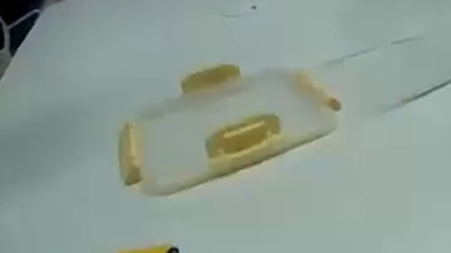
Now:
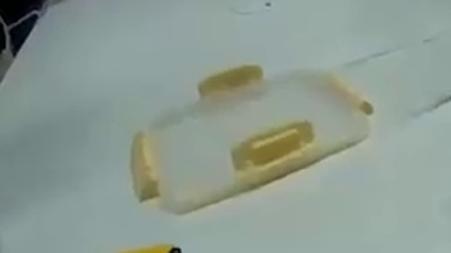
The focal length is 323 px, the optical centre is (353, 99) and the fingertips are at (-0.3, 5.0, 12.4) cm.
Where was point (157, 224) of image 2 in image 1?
[141, 207]
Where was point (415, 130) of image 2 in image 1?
[380, 124]
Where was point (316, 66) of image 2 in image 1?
[292, 65]
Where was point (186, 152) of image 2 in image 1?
[168, 142]
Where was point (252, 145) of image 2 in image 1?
[223, 135]
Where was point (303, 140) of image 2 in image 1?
[270, 131]
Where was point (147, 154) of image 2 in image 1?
[132, 144]
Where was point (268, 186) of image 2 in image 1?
[240, 173]
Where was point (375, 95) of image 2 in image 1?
[344, 92]
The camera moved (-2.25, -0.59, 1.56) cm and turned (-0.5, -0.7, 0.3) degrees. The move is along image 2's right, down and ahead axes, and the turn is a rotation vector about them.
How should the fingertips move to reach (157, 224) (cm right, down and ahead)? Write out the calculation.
Match in image 1: (141, 207)
Lens distortion: large, but it mostly cancels out here
With the camera's turn undone = (141, 207) rotated by (0.5, 0.7, -0.3) degrees = (148, 204)
Shift in y = 204 - 224 = -20 px
Pixels from centre = 204 - 99 = 105 px
Depth = (focal length * move down - pixels from centre * move ahead) / shift = (323 * (-0.59) - 105 * 1.56) / (-20) = (-190.57 - 163.8) / (-20) = -354.37 / (-20) = 17.7 cm
Right of the camera ≈ -13.2 cm
Down from the camera ≈ 8.5 cm
From the fingertips = (right, down, depth) - fingertips = (-13.2, 8.5, 17.7) - (-0.3, 5.0, 12.4) = (-12.9, 3.5, 5.3) cm
Between the fingers? no
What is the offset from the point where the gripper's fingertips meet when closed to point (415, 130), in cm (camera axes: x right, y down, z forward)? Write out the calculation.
Match in image 1: (380, 124)
Lens distortion: small
With the camera's turn undone = (380, 124) rotated by (0.5, 0.7, -0.3) degrees = (384, 121)
Shift in x = 384 - 415 = -31 px
Pixels from centre = 384 - 353 = 31 px
Depth = (focal length * move right - pixels from centre * move ahead) / shift = (323 * (-2.25) - 31 * 1.56) / (-31) = (-726.75 - 48.36) / (-31) = -775.11 / (-31) = 25.0 cm
Right of the camera = (x - centre x) * depth / focal length = (415 - 353) * 25.0 / 323 = 4.8 cm
Down from the camera = (y - centre y) * depth / focal length = (130 - 99) * 25.0 / 323 = 2.4 cm
From the fingertips = (right, down, depth) - fingertips = (4.8, 2.4, 25.0) - (-0.3, 5.0, 12.4) = (5.1, -2.6, 12.6) cm
Between the fingers? no
